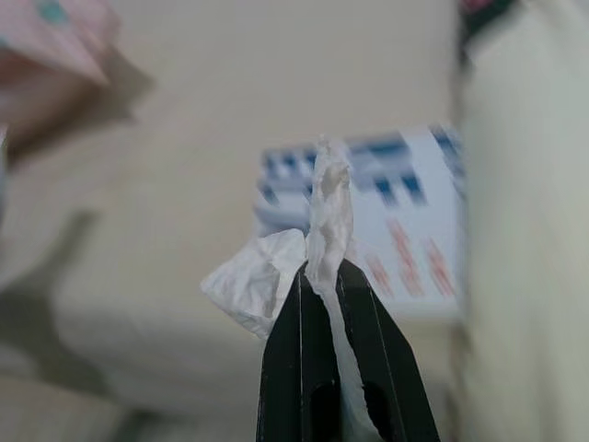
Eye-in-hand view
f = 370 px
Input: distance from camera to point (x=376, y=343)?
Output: ~72 millimetres
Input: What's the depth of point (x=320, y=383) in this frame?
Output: ~66 millimetres
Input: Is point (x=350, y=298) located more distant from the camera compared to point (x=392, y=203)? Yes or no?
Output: no
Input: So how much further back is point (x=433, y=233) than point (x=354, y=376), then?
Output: ~110 millimetres
